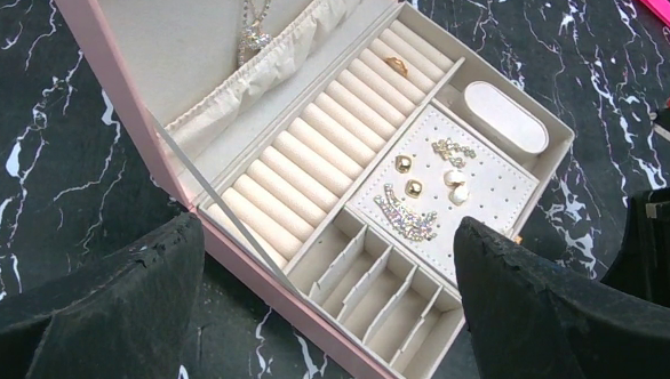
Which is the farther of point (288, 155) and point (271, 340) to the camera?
point (271, 340)

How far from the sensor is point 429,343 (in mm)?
305

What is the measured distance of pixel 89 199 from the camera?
0.355 meters

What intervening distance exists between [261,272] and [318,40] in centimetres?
15.3

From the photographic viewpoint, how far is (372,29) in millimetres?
363

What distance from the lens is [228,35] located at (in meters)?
0.254

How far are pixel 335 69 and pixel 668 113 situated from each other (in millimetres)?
219

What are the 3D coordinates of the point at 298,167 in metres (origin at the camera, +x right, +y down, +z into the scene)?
(-0.024, -0.015, 0.326)

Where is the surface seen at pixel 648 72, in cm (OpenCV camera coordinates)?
(33.9, -12.6, 52.4)

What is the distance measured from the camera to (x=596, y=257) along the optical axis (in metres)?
0.432

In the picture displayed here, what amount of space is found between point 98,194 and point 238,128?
0.129 m

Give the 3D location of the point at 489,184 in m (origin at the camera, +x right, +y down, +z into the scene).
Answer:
(0.107, -0.004, 0.341)

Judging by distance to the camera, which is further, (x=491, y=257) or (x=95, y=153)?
(x=95, y=153)

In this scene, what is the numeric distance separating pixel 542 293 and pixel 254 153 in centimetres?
23.9

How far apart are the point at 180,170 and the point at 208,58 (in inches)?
2.38

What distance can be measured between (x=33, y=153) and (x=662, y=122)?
435mm

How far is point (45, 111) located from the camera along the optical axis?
36.9 centimetres

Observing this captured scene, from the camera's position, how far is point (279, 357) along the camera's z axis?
0.349 meters

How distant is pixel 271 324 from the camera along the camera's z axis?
0.355m

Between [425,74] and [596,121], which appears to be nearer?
[425,74]

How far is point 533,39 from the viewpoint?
50.2 centimetres

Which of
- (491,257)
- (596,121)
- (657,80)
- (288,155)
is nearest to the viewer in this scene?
(491,257)

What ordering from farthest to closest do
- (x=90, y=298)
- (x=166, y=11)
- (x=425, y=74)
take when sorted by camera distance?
(x=425, y=74), (x=166, y=11), (x=90, y=298)
